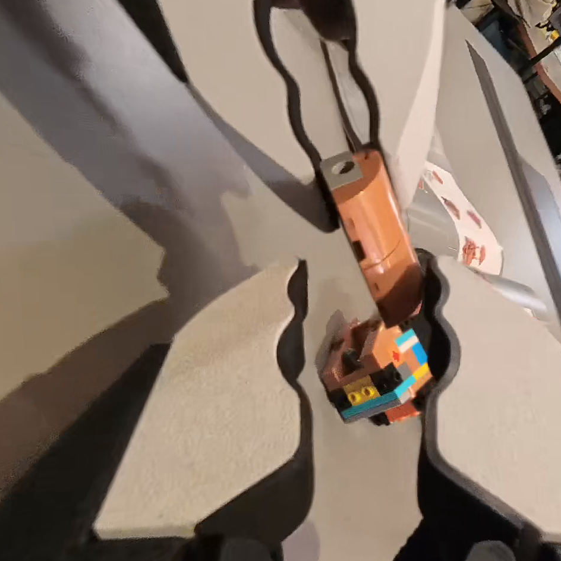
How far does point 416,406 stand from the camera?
192mm

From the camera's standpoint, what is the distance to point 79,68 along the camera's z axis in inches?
8.13

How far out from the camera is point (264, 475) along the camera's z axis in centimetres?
7.0

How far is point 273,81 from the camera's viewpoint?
0.128m

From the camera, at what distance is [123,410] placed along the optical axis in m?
0.085

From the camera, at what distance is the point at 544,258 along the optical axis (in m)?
0.453

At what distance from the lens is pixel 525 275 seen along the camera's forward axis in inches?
15.83
